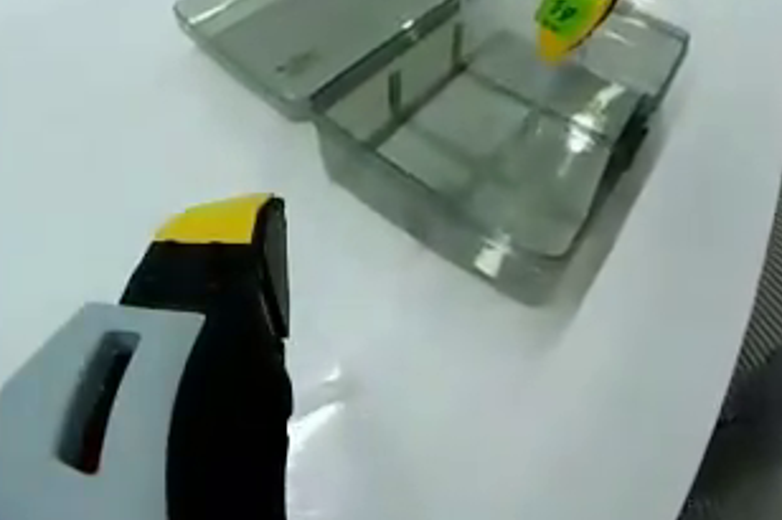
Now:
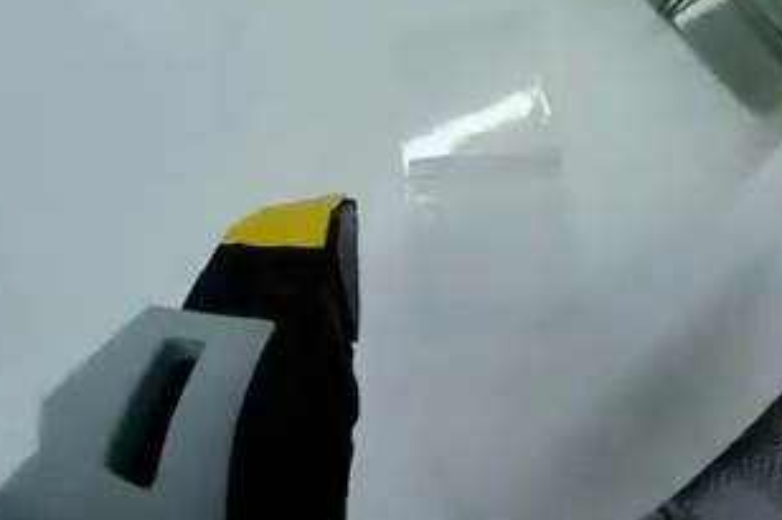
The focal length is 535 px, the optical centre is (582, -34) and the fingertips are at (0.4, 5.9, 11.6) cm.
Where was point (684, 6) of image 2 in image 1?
[433, 230]
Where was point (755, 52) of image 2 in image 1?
[516, 250]
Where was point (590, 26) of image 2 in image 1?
[356, 264]
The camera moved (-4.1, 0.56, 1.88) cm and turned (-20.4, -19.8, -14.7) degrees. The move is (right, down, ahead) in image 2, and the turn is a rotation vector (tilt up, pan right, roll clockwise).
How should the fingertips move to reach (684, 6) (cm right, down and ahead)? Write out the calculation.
In image 1: (433, 230)
Lens distortion: too large to triangulate
Depth ≈ 19.1 cm
Right of the camera = (x − centre x) × depth / focal length = (684 − 582) × 19.1 / 535 = 3.6 cm
Down from the camera = (y − centre y) × depth / focal length = (6 − (-34)) × 19.1 / 535 = 1.4 cm
Offset = (right, down, depth) − fingertips = (3.6, 1.4, 19.1) − (0.4, 5.9, 11.6) = (3.2, -4.5, 7.5) cm
Between the fingers? no
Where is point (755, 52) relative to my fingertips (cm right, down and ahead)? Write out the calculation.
In image 1: (516, 250)
Lens distortion: too large to triangulate
Depth ≈ 16.9 cm
Right of the camera ≈ 5.7 cm
Down from the camera ≈ 2.8 cm
Offset = (right, down, depth) − fingertips = (5.7, 2.8, 16.9) − (0.4, 5.9, 11.6) = (5.3, -3.1, 5.3) cm
Between the fingers? no
